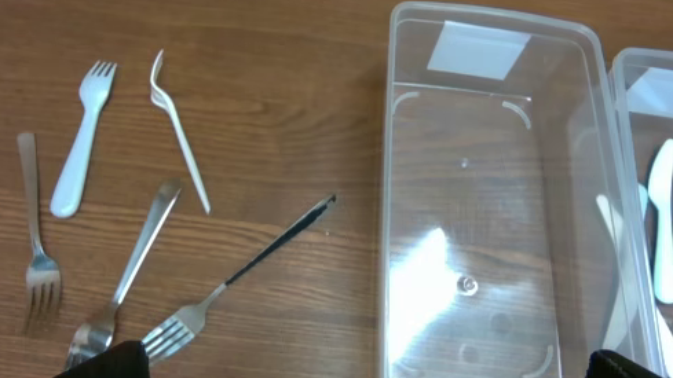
Can you measure pixel (175, 293) to pixel (156, 147) in cm? Answer in a sentence.
The 3D distance between pixel (175, 293) and pixel (156, 147) comes to 13.5 cm.
Can you measure pixel (632, 87) to pixel (167, 275) in cm? Answer in a sentence.
The 3D distance between pixel (632, 87) and pixel (167, 275) comes to 45.6 cm.
Can you measure pixel (471, 327) to pixel (505, 109) in cm? Answer in a sentence.
The 3D distance between pixel (471, 327) and pixel (505, 109) comes to 23.0 cm.
Out of pixel (471, 327) and pixel (505, 109), which is closer in? Answer in a sentence.
Of pixel (471, 327) and pixel (505, 109), the camera is closer to pixel (471, 327).
So how far away from us is pixel (582, 62) in this picture in cm? Answer in a sentence.
The distance between the lens and pixel (582, 62) is 38.3 cm.
What is the depth value of pixel (156, 147) in cm? Answer in a sentence.
In camera coordinates, pixel (156, 147) has a depth of 41.7 cm.
please estimate depth for pixel (632, 87)
Answer in cm. Answer in a sentence.
The distance from the camera to pixel (632, 87) comes out to 41.0 cm.
In this image, is pixel (175, 293) over 20 cm away from the camera? True or false?
true
